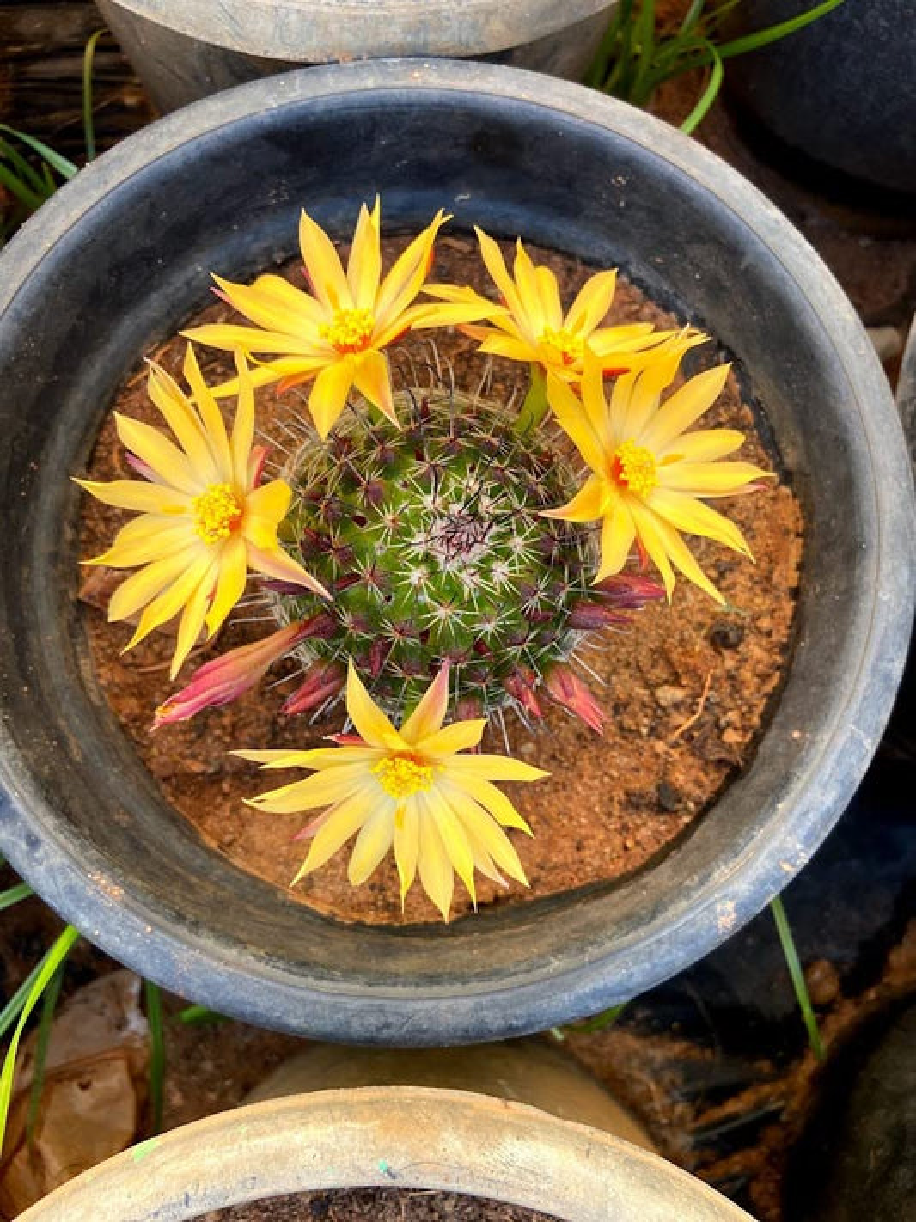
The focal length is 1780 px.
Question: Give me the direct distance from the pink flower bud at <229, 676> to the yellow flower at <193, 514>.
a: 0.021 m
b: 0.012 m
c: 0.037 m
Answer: c

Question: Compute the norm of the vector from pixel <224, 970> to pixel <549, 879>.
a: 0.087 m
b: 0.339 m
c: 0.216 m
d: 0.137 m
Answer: a

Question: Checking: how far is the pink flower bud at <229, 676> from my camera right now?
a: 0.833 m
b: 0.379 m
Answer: b

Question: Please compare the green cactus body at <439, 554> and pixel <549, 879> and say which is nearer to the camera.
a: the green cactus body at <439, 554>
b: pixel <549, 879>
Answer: a

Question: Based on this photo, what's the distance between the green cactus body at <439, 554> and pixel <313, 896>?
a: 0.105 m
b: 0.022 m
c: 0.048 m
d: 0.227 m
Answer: a

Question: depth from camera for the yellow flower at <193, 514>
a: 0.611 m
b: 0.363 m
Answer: b

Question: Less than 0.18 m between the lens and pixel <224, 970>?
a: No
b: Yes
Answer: a

